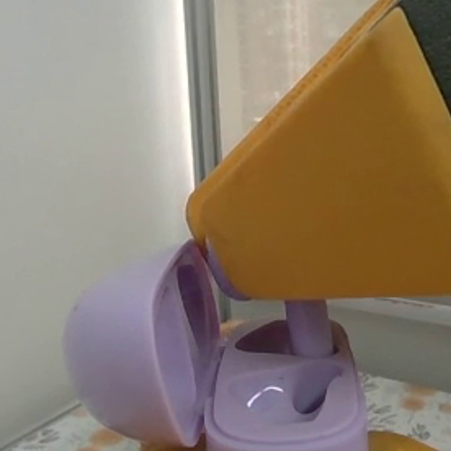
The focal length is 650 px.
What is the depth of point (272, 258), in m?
0.088
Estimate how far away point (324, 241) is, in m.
0.084
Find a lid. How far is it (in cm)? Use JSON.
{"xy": [142, 330], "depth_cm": 7.6}
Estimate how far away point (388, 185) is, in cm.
7.7
